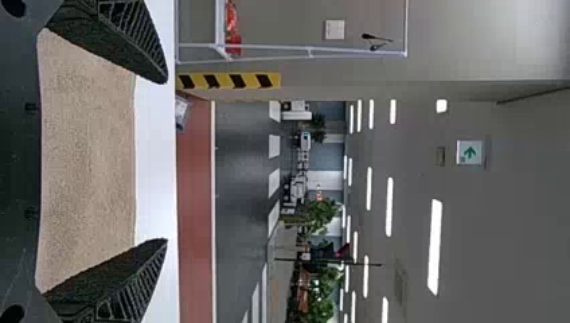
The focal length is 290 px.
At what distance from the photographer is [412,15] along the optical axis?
1.876 metres

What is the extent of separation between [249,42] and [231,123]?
1.976 m

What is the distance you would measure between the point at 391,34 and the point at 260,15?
35.19 inches

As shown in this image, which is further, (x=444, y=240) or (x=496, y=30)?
(x=444, y=240)

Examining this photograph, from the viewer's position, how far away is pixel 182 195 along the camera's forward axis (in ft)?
8.206

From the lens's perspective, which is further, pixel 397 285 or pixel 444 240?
pixel 397 285

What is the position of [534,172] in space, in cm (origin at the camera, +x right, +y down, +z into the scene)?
(188.9, 9.6, 218.3)

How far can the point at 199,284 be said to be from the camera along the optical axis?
2946 mm

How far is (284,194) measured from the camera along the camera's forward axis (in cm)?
979.5

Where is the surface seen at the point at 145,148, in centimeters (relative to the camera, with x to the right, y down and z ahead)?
(-20.1, -1.7, 41.9)

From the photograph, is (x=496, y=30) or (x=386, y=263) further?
(x=386, y=263)

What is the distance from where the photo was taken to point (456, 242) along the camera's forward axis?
3.346 meters

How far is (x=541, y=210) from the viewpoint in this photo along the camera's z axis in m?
2.107

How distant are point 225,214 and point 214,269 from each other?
0.672 metres

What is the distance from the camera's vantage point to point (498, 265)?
2.569m

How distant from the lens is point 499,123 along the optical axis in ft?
8.537

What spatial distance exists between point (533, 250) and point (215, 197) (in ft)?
9.561

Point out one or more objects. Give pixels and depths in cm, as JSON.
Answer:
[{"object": "towel", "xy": [86, 162], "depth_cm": 30.9}]
